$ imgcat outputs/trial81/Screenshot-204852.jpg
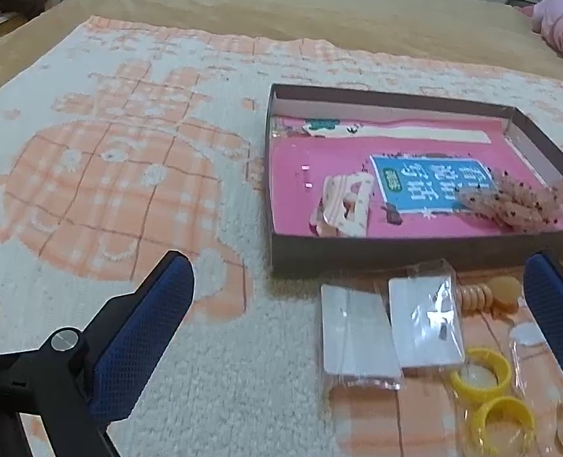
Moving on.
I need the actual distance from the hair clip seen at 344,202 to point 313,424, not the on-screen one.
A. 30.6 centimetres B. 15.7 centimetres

B

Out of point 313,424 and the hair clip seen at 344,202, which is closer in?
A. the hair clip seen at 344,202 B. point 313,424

B

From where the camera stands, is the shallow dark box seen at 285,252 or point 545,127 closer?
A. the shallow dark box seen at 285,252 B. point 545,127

A

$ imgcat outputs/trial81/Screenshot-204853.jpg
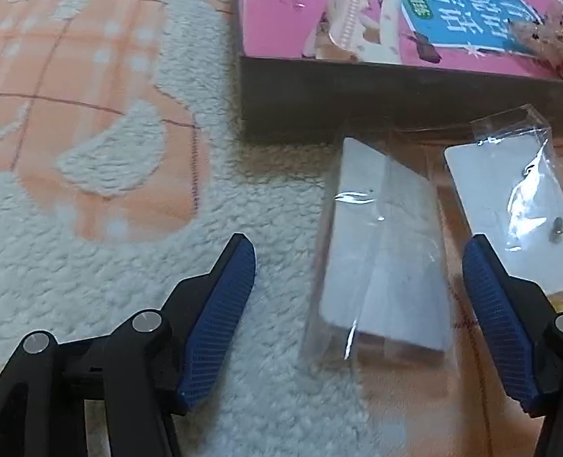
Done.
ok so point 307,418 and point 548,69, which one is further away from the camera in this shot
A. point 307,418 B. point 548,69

B

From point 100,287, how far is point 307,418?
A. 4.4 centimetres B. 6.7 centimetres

B

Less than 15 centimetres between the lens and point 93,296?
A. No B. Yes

B

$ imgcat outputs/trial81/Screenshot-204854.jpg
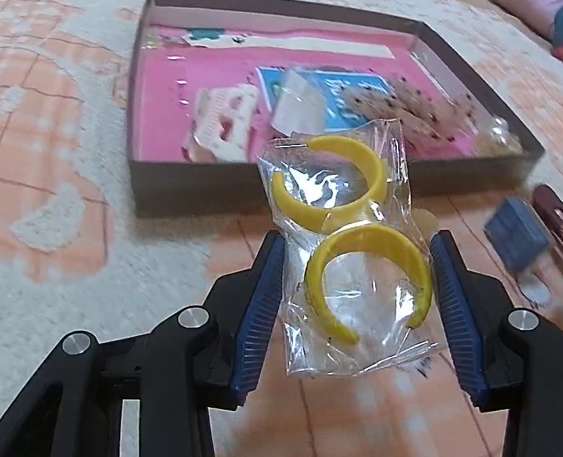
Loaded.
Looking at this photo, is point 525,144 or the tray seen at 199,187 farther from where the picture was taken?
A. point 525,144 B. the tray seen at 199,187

A

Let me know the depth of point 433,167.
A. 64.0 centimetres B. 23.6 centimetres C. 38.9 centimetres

B

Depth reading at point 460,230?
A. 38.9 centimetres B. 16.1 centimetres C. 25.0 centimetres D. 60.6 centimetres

C

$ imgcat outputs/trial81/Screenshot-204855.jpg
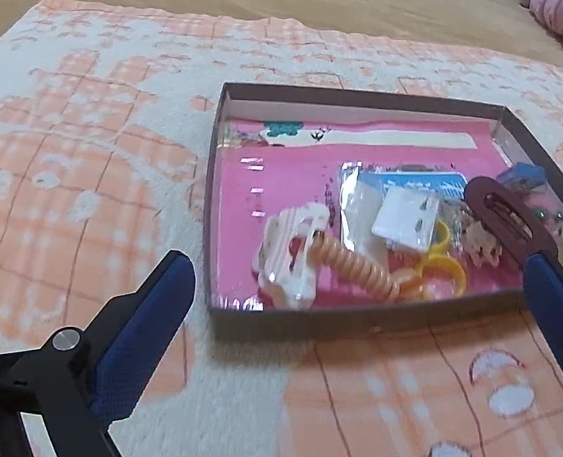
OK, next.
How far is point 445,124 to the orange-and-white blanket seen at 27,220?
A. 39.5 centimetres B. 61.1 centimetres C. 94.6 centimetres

A

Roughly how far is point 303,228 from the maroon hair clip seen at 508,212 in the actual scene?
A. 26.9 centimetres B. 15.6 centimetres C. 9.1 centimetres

B

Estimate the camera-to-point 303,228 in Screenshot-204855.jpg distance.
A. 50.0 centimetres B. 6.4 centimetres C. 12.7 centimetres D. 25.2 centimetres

D

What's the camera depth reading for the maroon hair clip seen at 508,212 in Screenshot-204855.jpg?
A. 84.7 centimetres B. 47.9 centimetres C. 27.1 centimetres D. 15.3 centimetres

C

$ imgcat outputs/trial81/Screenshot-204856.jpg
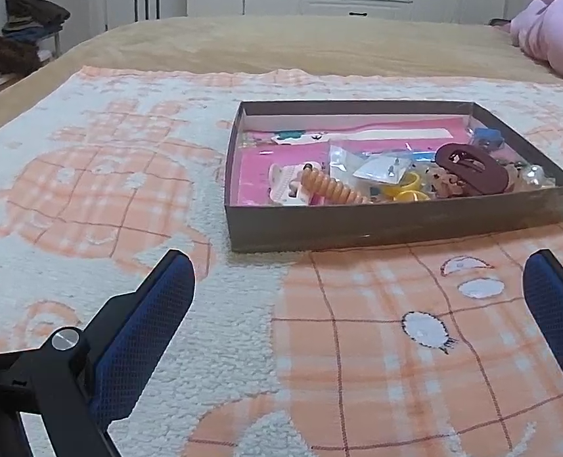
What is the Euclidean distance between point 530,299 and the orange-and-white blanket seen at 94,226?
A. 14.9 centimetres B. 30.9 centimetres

B

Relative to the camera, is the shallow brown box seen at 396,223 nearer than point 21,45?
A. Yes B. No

A

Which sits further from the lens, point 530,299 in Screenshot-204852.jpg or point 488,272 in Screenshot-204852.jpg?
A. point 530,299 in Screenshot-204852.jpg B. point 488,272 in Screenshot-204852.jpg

B

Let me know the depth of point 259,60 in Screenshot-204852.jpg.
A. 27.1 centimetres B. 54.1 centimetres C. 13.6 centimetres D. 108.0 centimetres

B

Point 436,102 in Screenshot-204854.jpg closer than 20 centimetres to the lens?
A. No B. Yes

A

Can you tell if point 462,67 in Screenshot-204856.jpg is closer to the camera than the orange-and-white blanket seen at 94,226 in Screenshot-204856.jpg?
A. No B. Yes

A

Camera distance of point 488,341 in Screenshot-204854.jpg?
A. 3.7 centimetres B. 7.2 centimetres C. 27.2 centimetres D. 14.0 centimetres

B

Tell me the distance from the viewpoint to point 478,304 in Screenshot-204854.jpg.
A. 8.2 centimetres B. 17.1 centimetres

A

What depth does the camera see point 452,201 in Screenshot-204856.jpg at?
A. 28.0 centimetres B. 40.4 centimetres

A

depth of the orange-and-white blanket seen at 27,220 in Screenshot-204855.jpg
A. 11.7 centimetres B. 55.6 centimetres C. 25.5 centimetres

C

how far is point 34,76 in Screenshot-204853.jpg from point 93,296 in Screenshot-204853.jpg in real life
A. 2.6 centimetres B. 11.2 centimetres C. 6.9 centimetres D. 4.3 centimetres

B

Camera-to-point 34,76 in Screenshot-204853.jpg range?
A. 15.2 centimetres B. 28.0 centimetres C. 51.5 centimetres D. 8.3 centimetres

A

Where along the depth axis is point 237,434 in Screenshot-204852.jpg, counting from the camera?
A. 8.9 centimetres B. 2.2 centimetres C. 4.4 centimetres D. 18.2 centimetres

D

